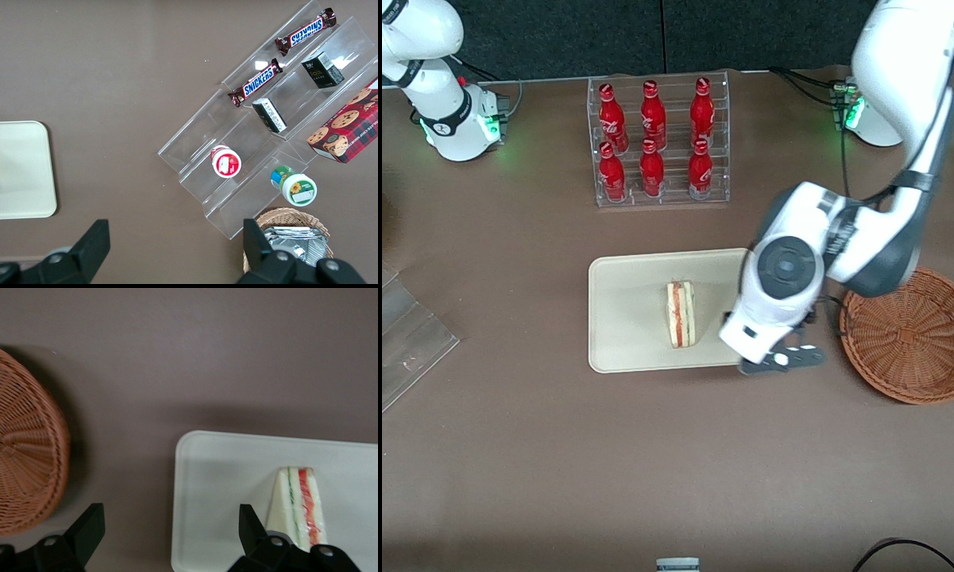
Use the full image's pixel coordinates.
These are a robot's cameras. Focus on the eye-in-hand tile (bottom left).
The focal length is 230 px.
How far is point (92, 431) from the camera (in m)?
0.35
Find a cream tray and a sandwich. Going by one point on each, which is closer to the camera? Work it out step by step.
Cream tray: at (225, 483), depth ≈ 35.4 cm
Sandwich: at (298, 503), depth ≈ 30.8 cm
Comparison: 30.8 < 35.4
Closer: sandwich
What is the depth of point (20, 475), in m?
0.36
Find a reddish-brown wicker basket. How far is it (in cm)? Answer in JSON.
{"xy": [26, 459], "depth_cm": 35.4}
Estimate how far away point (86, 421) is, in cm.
34.6
